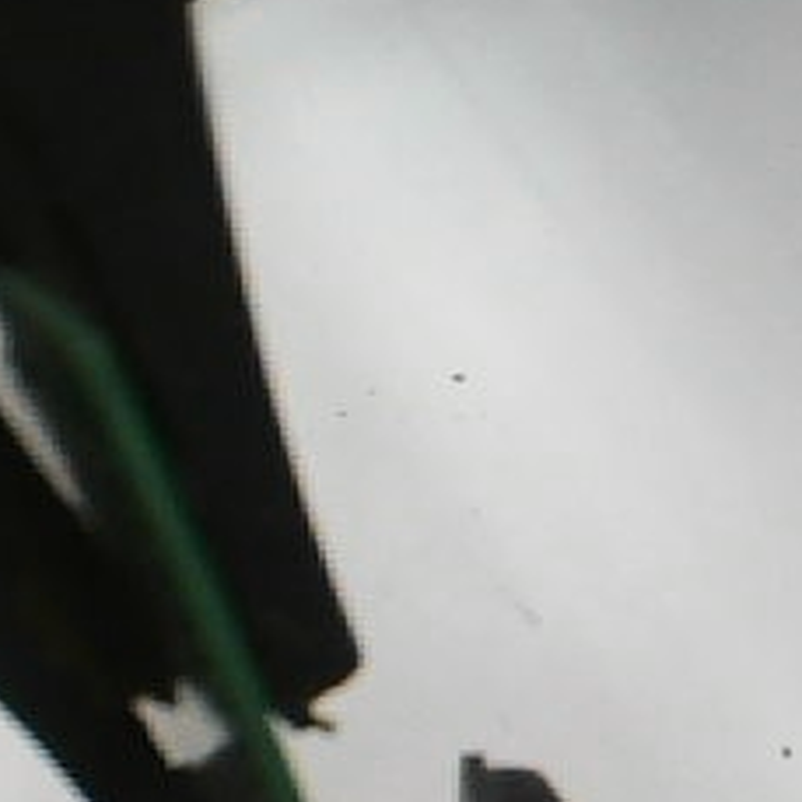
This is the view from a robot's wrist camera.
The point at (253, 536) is eighteen centimetres above the table.
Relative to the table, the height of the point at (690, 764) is zero centimetres.
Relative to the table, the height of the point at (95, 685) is seventeen centimetres.
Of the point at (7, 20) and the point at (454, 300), the point at (454, 300) is lower.
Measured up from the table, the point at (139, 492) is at nineteen centimetres.
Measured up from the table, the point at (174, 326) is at nineteen centimetres.
